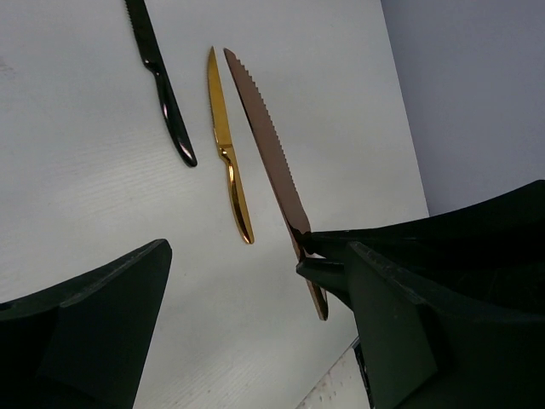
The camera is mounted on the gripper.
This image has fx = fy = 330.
Which word, left or right, makes 'the black knife near (162, 85) is not to the ___ of the gripper' true from the camera's view?
Right.
Suppose a toy car drives from the black knife near (162, 85) straight to the photo's right side. Does it have to cross the middle of the photo?
Yes.
If the gripper closed right now aiming at the gold knife near (226, 145), on which side of the gold knife near (226, 145), from the camera's view, would the gripper close, left or right?
Right.
